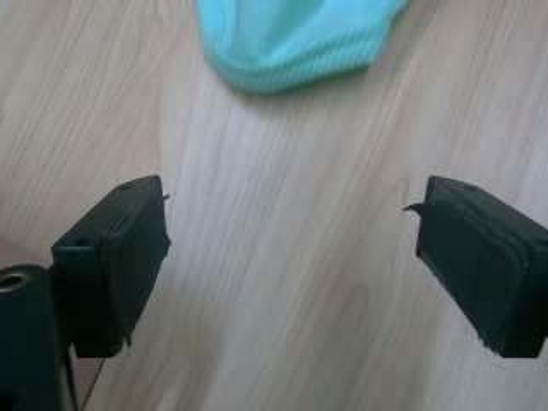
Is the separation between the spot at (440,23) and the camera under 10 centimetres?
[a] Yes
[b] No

[b] No

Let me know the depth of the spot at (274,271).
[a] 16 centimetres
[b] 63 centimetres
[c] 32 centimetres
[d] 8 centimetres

[a] 16 centimetres

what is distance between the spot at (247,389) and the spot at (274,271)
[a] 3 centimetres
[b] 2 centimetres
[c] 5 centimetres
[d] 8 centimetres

[c] 5 centimetres

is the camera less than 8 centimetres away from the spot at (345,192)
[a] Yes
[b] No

[b] No

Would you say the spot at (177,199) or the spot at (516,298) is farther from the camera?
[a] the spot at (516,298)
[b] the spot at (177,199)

[b] the spot at (177,199)

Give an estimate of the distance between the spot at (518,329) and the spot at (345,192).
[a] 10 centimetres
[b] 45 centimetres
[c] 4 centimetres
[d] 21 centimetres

[a] 10 centimetres

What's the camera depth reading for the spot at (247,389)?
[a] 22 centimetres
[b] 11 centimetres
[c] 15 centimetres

[c] 15 centimetres

